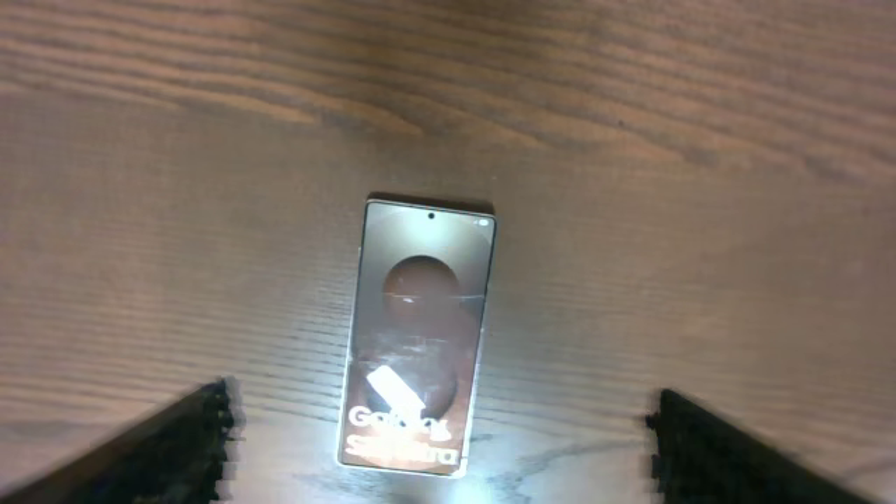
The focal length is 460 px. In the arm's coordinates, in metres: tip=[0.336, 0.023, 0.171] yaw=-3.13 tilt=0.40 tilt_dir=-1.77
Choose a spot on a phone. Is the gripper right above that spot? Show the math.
Phone: at (427, 244)
Spot straight below the gripper: (424, 289)
Error right in the image ≈ 0.001 m
Error up in the image ≈ 0.027 m
Image right, in the arm's axes = (cos(yaw), sin(yaw)) = (cos(-3.13), sin(-3.13)) = (-1.000, -0.012)
Image up, in the arm's axes = (-sin(yaw), cos(yaw)) = (0.012, -1.000)
Move = error right × image right + error up × image up = 0.001 × (-1.000, -0.012) + 0.027 × (0.012, -1.000) = (-0.001, -0.027) m
New position = tip + move = (0.336, 0.023) + (-0.001, -0.027) = (0.335, -0.004) m
Distance to move = √((-0.001)² + (-0.027)²) = 0.027 m
Lined up (within 0.02 m)? 0.027 ≥ 0.02, so no
